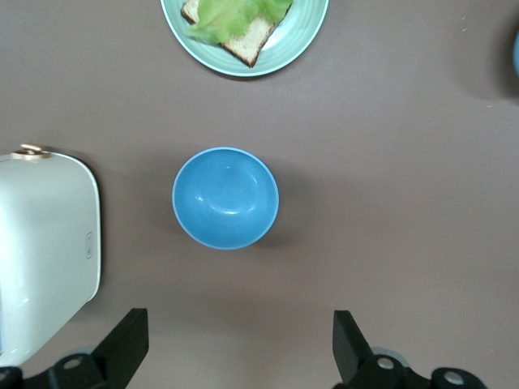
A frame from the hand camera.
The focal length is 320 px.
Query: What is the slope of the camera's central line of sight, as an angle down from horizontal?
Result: 76°
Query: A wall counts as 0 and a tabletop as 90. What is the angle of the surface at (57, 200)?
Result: 1°
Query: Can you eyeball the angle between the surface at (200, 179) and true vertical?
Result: 49°
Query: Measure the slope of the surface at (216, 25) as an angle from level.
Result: 20°
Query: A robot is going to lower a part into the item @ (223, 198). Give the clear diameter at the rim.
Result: 12.4cm
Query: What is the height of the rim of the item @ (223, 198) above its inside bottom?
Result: 4.0cm
